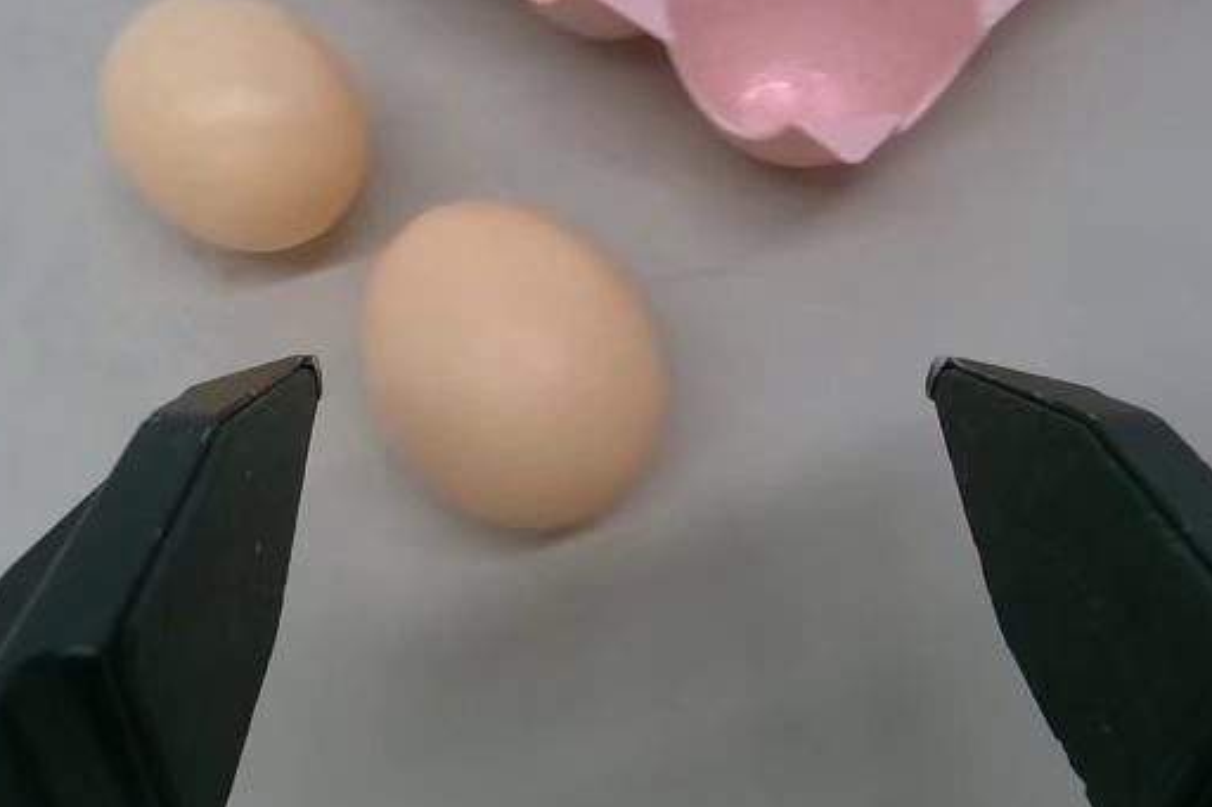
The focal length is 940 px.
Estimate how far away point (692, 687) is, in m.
0.118
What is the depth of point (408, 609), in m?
0.123
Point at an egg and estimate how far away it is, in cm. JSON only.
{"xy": [514, 351], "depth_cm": 12.1}
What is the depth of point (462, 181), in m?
0.165
